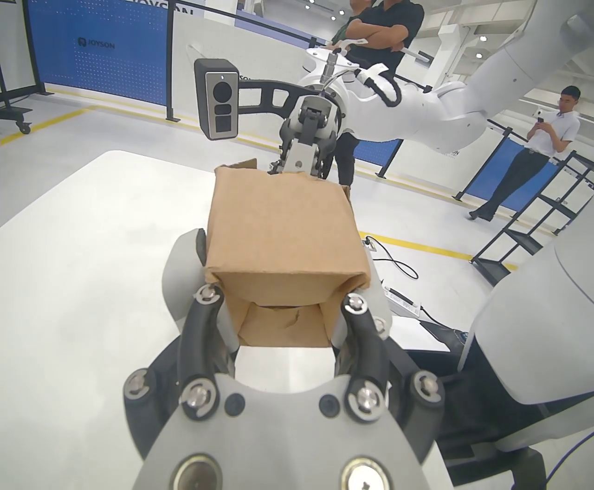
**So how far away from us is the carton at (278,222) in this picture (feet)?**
~0.4 feet.

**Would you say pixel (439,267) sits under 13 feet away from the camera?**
Yes.

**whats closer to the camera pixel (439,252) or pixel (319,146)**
Pixel (319,146).

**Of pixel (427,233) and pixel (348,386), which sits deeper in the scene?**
Pixel (427,233).

